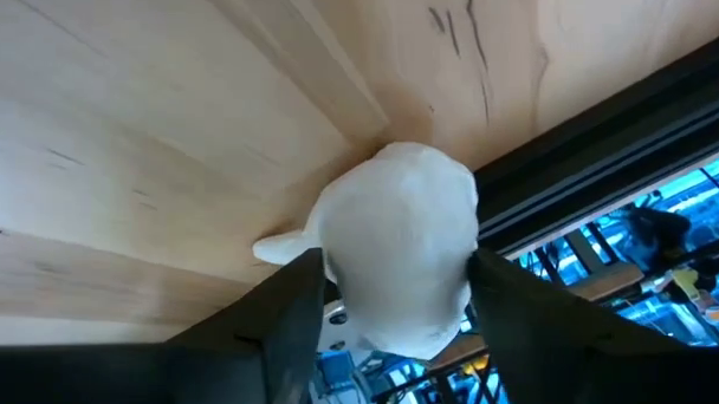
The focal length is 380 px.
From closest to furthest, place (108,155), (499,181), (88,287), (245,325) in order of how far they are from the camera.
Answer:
(245,325)
(108,155)
(88,287)
(499,181)

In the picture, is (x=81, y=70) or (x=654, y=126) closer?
(x=81, y=70)

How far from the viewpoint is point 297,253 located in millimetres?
135

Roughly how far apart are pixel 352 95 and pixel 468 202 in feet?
0.143

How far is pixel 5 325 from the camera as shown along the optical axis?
13.0 centimetres

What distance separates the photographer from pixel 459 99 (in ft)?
0.381

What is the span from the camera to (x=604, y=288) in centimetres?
117.1

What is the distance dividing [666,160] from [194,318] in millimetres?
223

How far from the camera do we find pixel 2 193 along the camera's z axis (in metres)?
0.085

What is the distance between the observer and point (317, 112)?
0.100 metres

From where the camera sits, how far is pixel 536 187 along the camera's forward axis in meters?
0.155

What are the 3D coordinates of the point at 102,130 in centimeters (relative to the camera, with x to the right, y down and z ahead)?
(-5.5, -1.5, 8.1)

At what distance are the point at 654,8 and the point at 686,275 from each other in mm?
3717

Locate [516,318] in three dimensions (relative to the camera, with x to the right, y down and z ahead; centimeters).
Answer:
(3.3, 2.4, 8.0)

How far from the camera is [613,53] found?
124 mm

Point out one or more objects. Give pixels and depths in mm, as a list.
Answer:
- whitish garlic bulb (397, 246): 98 mm

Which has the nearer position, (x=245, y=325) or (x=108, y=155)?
(x=245, y=325)

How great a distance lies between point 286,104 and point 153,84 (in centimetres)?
2.9
